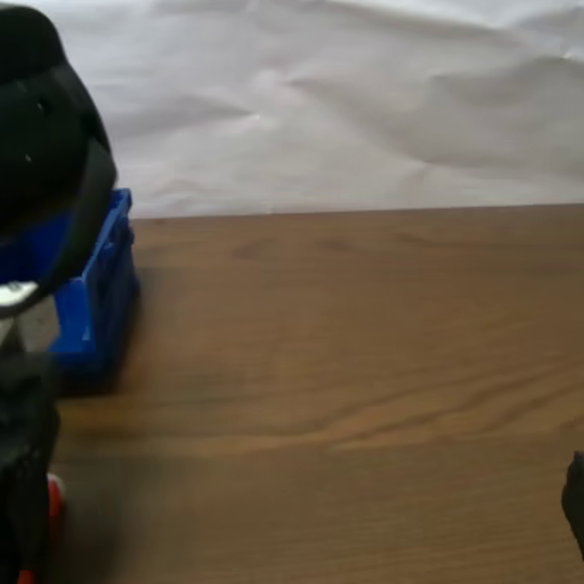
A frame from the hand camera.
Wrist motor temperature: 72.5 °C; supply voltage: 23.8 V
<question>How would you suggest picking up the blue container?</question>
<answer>Grip its rim and keep it level.</answer>
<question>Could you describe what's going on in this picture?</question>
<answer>A brown wood-grain surface stretches out in front of a wrinkled white backdrop. A blue plastic container sits on the left, partly hidden by dark gripper parts, with a bit of something red peeking out near the bottom left. Most of the surface is empty, and another dark shape pokes in at the right edge.</answer>
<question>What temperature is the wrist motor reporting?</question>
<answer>The wrist motor is reporting 72.5 °C.</answer>
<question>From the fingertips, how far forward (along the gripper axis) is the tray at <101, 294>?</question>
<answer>Around 0.243 m.</answer>
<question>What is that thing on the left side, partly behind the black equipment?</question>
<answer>It's a blue plastic bin or tray.</answer>
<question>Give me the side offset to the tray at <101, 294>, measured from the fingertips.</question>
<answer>0.142 m left.</answer>
